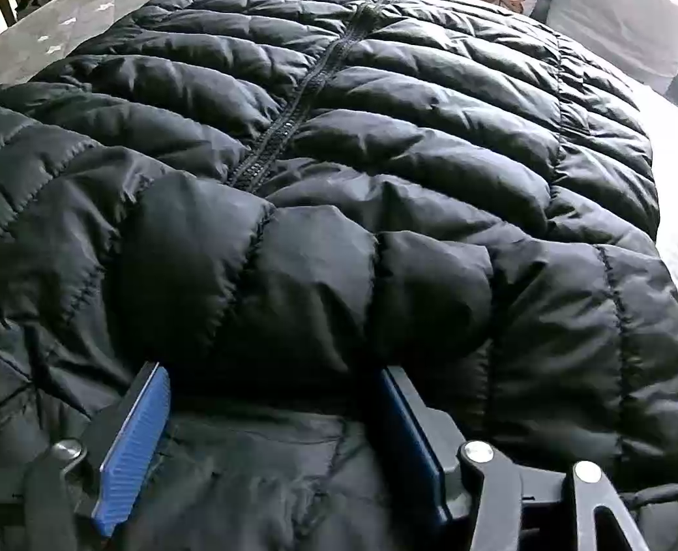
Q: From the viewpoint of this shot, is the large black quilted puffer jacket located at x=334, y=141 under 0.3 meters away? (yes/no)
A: Yes.
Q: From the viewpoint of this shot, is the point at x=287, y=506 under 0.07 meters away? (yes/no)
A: No.
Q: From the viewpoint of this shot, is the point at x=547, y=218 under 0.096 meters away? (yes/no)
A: No.
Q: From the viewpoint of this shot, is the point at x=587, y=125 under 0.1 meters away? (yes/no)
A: No.
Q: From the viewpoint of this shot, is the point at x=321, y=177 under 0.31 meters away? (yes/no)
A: Yes.
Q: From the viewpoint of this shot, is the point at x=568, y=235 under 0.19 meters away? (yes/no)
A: Yes.
